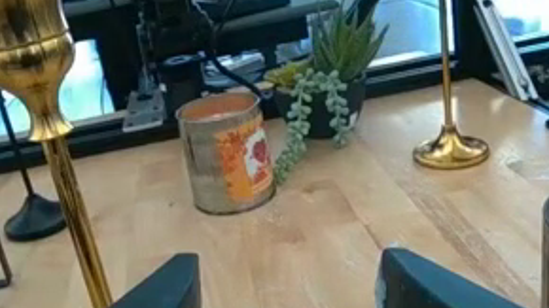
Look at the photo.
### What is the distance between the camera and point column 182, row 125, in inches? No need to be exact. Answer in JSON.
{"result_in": 21}

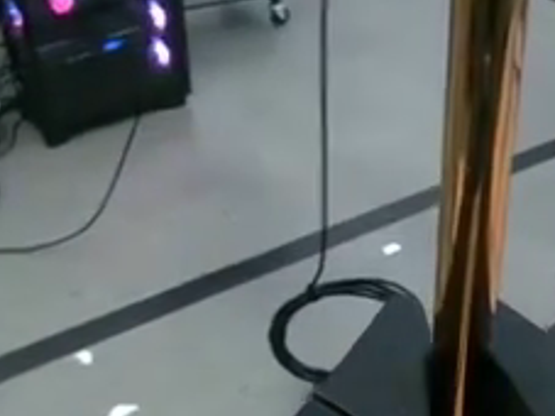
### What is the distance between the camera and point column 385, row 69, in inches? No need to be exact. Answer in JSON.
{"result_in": 102}

